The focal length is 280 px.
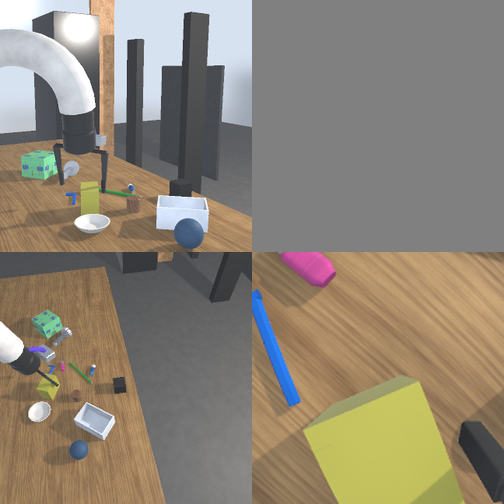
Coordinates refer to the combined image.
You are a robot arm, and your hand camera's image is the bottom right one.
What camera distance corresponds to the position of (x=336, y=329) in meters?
0.151

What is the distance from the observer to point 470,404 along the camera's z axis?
0.503ft

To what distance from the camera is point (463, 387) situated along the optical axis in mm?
153

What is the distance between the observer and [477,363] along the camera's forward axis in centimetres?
15.2

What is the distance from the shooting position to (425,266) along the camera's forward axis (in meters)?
0.150

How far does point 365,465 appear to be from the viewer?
3.59 inches

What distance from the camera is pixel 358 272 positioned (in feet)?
0.492
